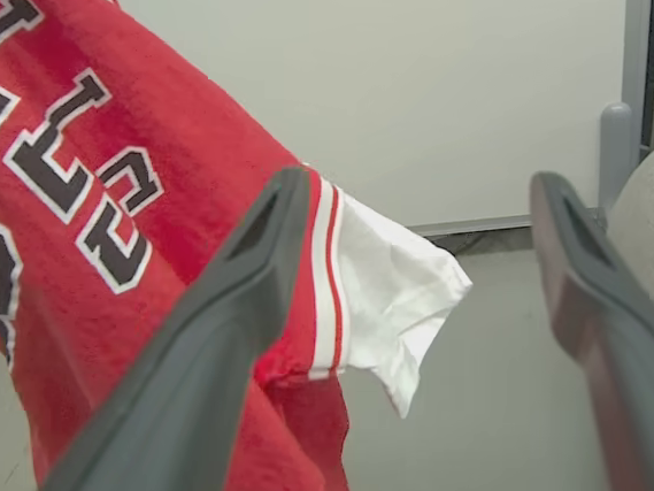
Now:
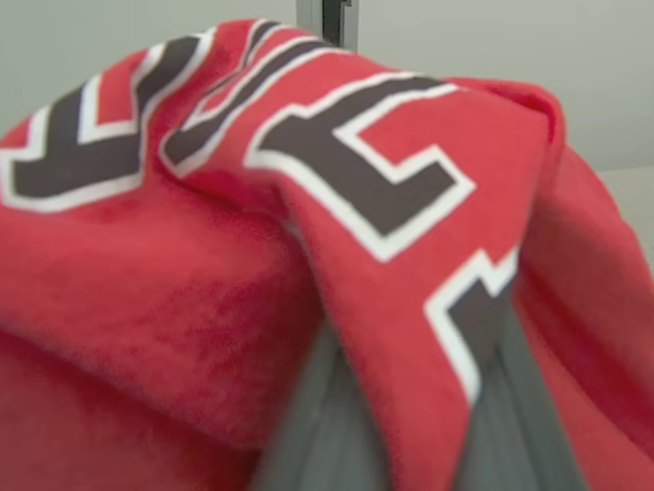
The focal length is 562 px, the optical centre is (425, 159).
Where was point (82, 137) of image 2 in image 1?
moved
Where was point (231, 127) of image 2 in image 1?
moved
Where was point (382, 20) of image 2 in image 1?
out of view
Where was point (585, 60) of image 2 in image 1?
out of view
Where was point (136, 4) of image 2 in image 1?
out of view
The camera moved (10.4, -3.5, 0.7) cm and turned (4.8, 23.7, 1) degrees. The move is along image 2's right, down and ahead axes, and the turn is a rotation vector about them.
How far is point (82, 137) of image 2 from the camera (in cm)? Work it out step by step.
Same point in image 1: it moved, so can't triangulate
Depth ≈ 7.6 cm
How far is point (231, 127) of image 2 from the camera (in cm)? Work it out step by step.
Same point in image 1: it moved, so can't triangulate
Depth ≈ 7.8 cm
